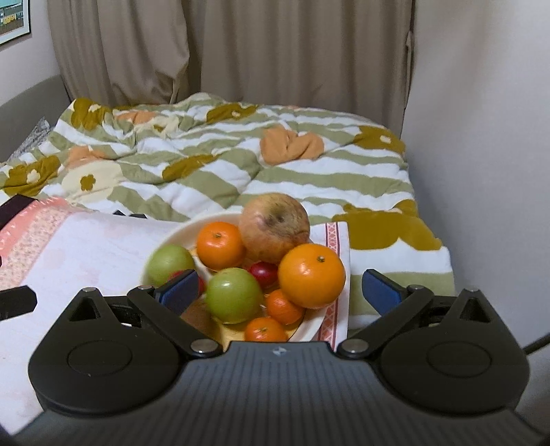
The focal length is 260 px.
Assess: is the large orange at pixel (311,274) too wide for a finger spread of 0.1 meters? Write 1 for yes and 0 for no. 0
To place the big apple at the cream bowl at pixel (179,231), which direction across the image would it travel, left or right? left
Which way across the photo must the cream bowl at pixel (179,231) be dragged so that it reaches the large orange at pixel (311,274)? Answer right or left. right
